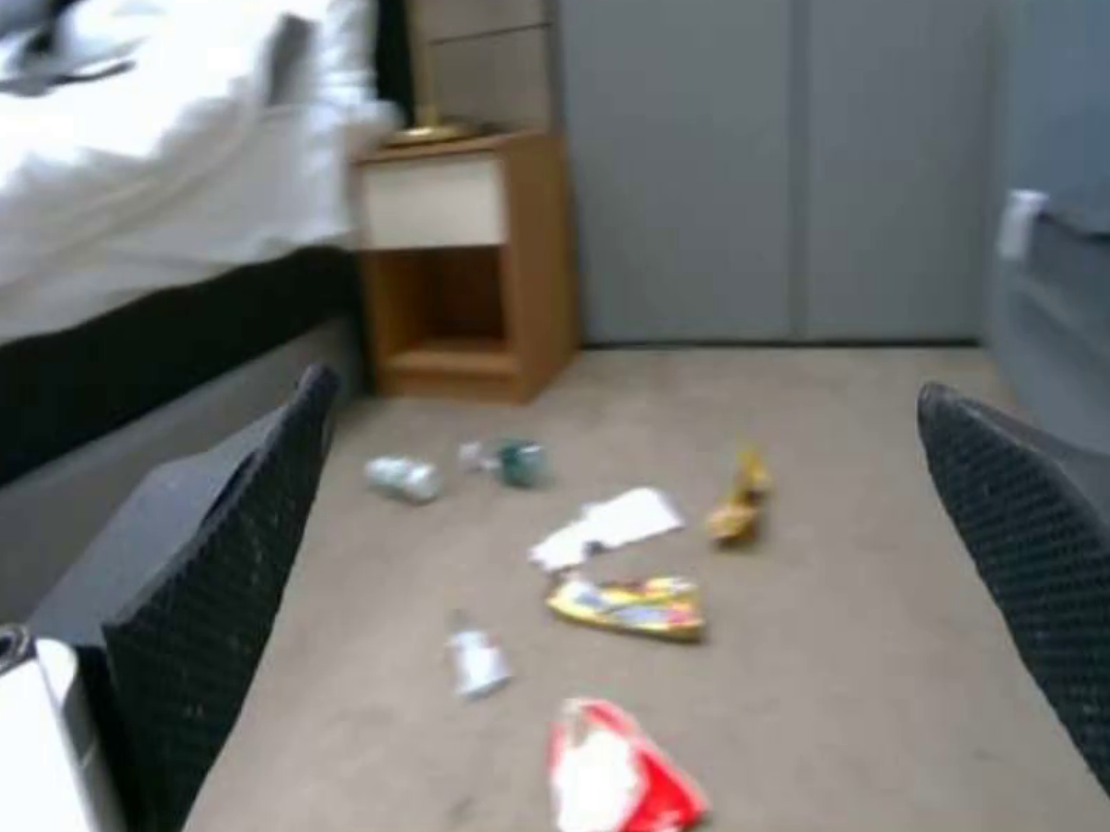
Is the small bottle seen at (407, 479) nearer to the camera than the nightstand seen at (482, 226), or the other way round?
small bottle
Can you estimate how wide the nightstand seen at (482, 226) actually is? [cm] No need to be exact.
48
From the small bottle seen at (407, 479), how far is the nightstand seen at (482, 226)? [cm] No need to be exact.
45
